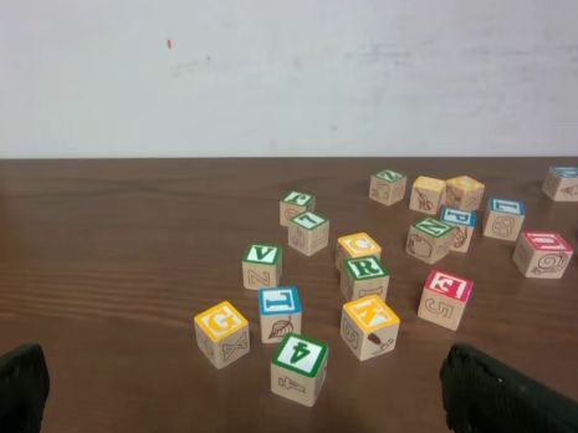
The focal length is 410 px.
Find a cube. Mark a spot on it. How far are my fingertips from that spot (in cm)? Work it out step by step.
Where the fingertips would meet: pixel (237, 367), depth ≈ 9.5 cm
Cube: pixel (300, 361), depth ≈ 25.9 cm
Ahead = object depth - fingertip depth = 25.9 - 9.5 = 16.4 cm
Right of the fingertips ≈ 3.9 cm
Down from the fingertips ≈ 5.4 cm
Straight-line distance = √(ahead² + right² + down²) = √(16.4² + 3.9² + 5.4²) = 17.7 cm
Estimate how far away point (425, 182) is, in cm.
45.3
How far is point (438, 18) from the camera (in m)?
0.498
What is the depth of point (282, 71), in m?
0.554
